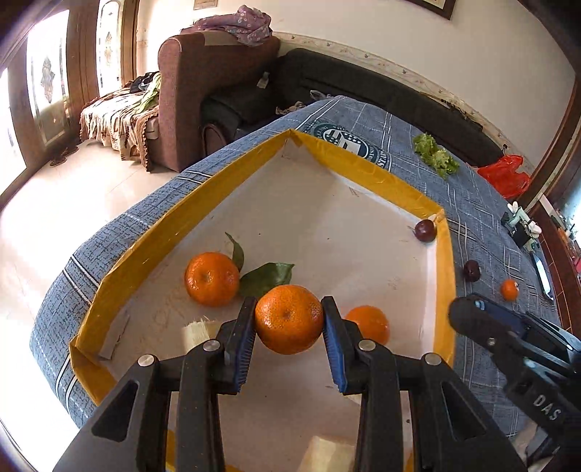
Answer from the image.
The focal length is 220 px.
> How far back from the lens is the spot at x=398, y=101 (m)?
Somewhere near 1.088 m.
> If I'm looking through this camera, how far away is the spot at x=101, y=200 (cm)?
The camera is 106.1 cm from the spot at x=101, y=200.
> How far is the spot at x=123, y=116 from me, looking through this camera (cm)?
It's roughly 104.0 cm from the lens.
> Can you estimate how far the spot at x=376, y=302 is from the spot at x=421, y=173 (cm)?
I'd say 31.9 cm.
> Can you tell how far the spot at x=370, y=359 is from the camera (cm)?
Close to 6.8 cm.
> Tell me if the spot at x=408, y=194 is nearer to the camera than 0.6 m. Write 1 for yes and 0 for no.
1
